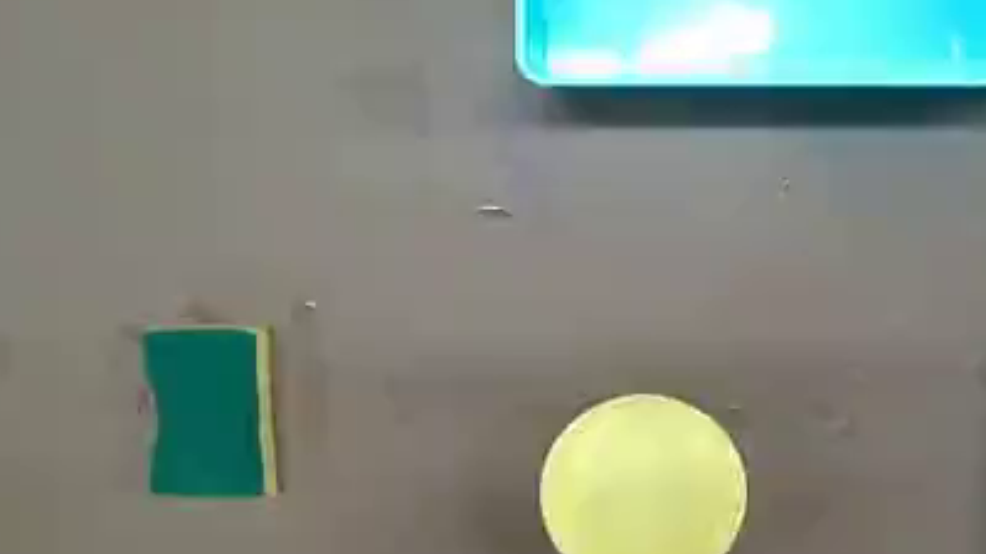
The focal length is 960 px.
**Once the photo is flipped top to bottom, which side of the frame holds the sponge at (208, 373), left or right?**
left

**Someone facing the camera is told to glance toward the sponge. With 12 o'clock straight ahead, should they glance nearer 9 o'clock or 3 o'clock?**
3 o'clock

